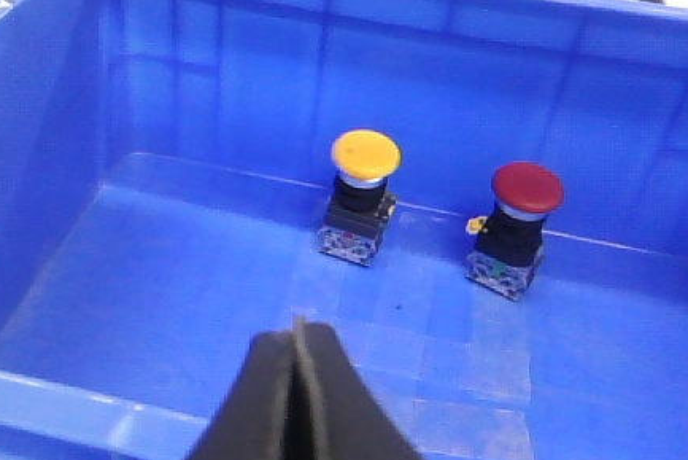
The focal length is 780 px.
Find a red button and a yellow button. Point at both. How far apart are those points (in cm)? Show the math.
Red button: pixel (526, 187), depth ≈ 41.2 cm
Yellow button: pixel (367, 155), depth ≈ 42.0 cm
Gap in the image plane ≈ 8.5 cm
Depth gap = 42.0 - 41.2 = 0.8 cm
Total distance = √(gap in the image plane² + depth gap²) = √(8.5² + 0.8²) = 8.5 cm
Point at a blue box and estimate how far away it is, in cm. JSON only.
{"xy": [42, 242], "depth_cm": 42.8}
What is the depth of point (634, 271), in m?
0.468
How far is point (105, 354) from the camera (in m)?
0.391
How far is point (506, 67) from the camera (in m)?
0.429
